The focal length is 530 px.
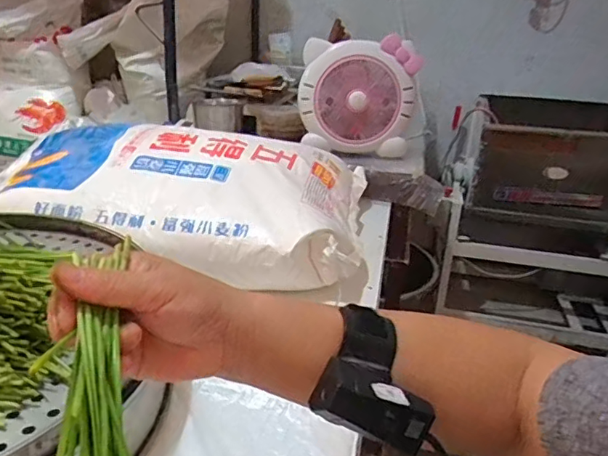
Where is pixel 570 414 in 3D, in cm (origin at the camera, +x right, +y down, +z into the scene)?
(14.7, 10.3, 30.3)

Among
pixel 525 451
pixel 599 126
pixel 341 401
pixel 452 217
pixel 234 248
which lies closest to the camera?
pixel 341 401

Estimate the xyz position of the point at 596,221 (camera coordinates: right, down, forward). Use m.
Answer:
(1.048, -0.022, 1.977)

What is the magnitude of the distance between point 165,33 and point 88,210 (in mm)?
908

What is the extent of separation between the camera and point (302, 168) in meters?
0.909

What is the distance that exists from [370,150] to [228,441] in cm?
87.8

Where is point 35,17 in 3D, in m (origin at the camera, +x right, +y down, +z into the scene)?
(-1.029, -0.807, 2.002)

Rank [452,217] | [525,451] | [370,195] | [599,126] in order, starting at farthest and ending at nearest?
[452,217], [599,126], [370,195], [525,451]

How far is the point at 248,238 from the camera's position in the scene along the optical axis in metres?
0.758

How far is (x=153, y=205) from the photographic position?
801 mm

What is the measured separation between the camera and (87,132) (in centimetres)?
95.9

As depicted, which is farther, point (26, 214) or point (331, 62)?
point (331, 62)

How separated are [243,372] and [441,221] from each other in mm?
1829

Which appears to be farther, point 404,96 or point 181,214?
point 404,96

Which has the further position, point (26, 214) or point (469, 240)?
point (469, 240)

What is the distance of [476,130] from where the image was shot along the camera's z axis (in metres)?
2.229

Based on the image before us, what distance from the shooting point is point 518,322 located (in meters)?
2.139

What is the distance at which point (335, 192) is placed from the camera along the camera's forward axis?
0.940m

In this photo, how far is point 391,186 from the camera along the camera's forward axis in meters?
1.173

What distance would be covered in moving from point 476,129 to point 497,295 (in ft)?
2.627

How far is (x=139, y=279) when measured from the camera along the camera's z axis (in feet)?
0.978

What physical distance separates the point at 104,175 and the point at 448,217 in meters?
1.518

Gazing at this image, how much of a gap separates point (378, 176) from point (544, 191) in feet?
3.478
